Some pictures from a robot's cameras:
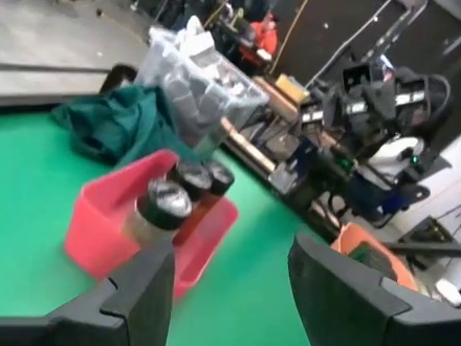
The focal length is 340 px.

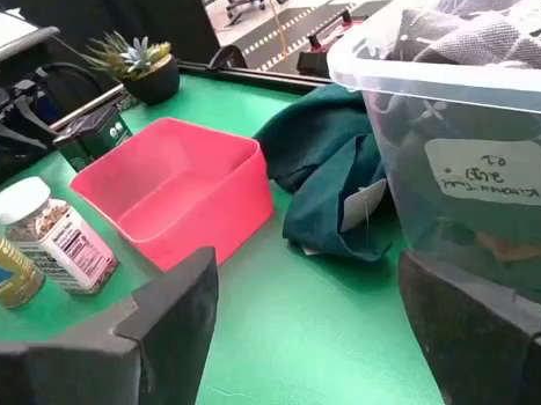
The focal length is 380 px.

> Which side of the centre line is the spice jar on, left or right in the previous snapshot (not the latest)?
Left.
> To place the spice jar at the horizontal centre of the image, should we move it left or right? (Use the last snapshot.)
Right.
